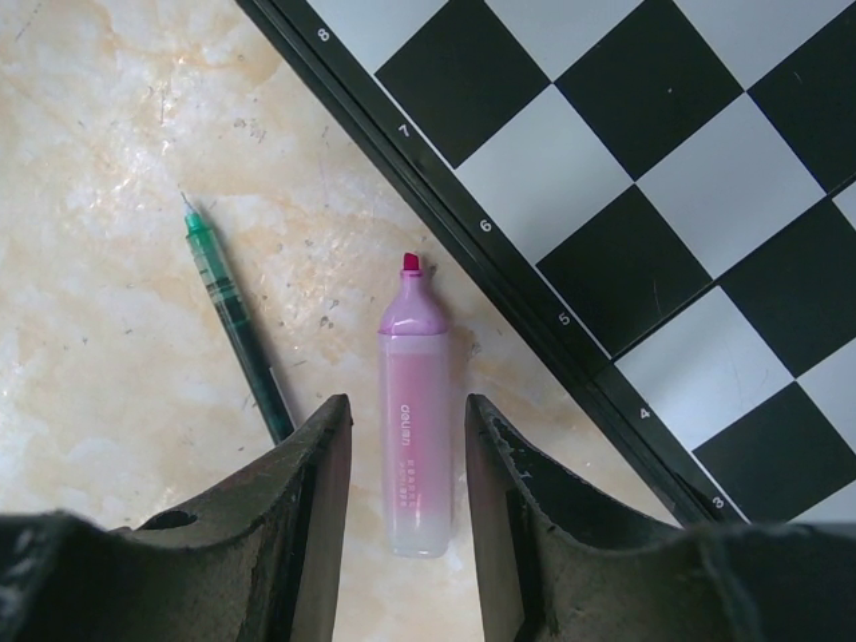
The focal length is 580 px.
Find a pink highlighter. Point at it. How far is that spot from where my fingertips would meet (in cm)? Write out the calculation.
Where the fingertips would meet: at (408, 405), depth ≈ 14.9 cm
Pink highlighter: at (413, 327), depth ≈ 18.5 cm
Ahead = object depth − fingertip depth = 18.5 − 14.9 = 3.6 cm
Right of the fingertips ≈ 0.1 cm
Down from the fingertips ≈ -2.0 cm
Distance = √(ahead² + right² + down²) = √(3.6² + 0.1² + (-2.0)²) = 4.1 cm
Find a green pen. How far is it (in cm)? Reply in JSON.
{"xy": [201, 240], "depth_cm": 19.2}
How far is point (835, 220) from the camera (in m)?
0.15
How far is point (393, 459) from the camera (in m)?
0.19
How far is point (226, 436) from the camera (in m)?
0.21
